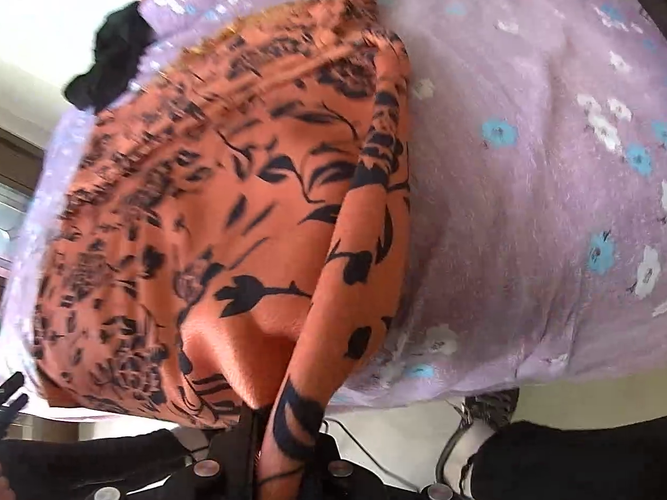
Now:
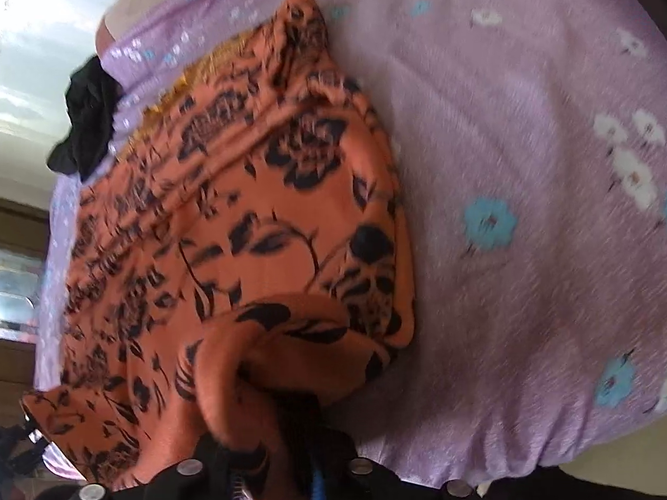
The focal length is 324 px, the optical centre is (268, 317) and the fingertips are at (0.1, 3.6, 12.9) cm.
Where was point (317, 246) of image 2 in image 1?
[359, 131]
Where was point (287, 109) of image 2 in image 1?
[343, 49]
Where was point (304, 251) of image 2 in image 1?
[349, 134]
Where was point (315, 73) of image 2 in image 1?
[369, 29]
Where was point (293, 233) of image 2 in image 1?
[340, 124]
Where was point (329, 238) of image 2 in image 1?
[368, 126]
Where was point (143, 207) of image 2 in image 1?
[181, 114]
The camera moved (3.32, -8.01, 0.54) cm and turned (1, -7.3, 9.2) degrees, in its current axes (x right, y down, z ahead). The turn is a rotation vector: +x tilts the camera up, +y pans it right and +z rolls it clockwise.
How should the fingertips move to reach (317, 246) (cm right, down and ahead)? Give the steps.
In image 1: (359, 131)
Lens distortion: too large to triangulate
Depth ≈ 14.3 cm
Right of the camera ≈ 2.3 cm
Down from the camera ≈ -3.3 cm
Offset = (right, down, depth) − fingertips = (2.3, -3.3, 14.3) − (0.1, 3.6, 12.9) = (2.2, -6.9, 1.4) cm
Would closing now pinch that exact spot? no
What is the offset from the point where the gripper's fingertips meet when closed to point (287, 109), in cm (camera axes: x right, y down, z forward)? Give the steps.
In image 1: (343, 49)
Lens distortion: too large to triangulate
Depth ≈ 16.5 cm
Right of the camera ≈ 1.2 cm
Down from the camera ≈ -12.5 cm
Offset = (right, down, depth) − fingertips = (1.2, -12.5, 16.5) − (0.1, 3.6, 12.9) = (1.1, -16.1, 3.6) cm
Would closing now pinch that exact spot? no
